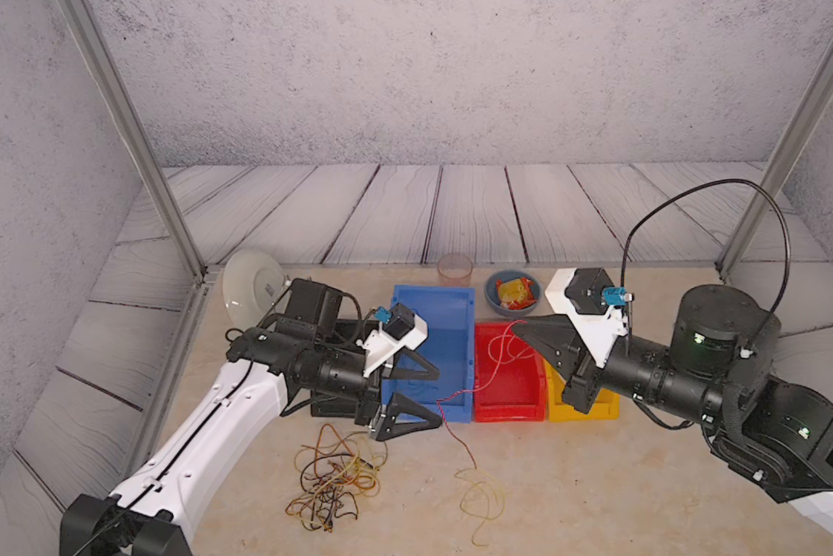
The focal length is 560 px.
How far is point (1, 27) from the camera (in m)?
0.72
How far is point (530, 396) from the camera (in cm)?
100.8
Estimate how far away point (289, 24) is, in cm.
88.9
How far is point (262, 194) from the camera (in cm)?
113.4
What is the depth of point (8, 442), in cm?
72.0
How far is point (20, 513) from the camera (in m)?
0.74
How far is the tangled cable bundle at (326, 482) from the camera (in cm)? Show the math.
Edges: (295, 452), (356, 513)
True size: about 14.7 cm
Size in pixels = sqrt((356 - 295)^2 + (513 - 452)^2) = 86 px
Depth = focal length * true size / size in pixels = 560 * 14.7 / 86 = 95.7 cm
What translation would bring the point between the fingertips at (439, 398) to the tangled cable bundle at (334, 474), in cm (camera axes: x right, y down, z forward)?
-16.7, 15.4, 19.1
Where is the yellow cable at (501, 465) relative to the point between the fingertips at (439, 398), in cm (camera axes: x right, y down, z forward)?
10.9, 15.1, 23.5
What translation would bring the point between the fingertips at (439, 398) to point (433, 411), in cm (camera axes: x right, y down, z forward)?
-0.8, 1.0, -3.5
